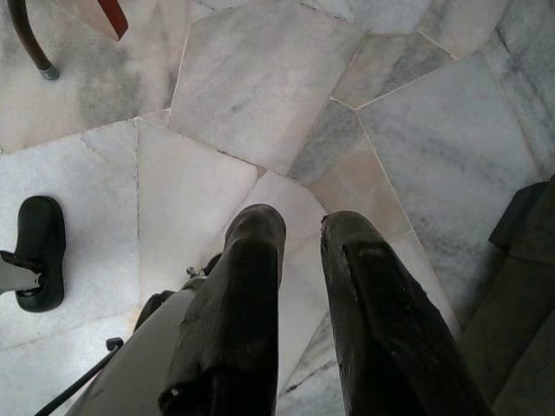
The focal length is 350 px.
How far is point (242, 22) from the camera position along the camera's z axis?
624 mm

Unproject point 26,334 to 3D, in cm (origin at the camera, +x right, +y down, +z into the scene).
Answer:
(-43.6, 22.9, 60.8)

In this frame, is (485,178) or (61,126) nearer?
(61,126)

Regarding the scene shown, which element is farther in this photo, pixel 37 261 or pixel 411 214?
pixel 411 214

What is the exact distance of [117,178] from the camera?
0.61 meters

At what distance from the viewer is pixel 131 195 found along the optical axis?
0.62m

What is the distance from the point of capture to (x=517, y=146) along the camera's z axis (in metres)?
0.67

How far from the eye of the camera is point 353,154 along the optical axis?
0.64 meters

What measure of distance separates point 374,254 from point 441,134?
674mm

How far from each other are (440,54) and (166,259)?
0.64 meters

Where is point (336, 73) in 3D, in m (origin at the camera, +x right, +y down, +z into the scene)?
(0.113, -0.243, 0.638)

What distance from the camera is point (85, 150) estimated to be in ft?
1.97

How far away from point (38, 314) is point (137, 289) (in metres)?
0.17

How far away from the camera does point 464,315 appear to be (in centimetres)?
67.1

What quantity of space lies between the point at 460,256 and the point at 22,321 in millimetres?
812

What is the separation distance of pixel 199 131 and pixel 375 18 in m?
0.39

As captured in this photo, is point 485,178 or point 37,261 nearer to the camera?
point 37,261

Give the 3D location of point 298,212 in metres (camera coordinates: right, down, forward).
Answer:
(0.044, 0.015, 0.641)

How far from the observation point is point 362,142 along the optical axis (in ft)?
2.11

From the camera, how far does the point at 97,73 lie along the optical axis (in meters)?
0.60

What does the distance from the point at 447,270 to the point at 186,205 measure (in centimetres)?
51.1
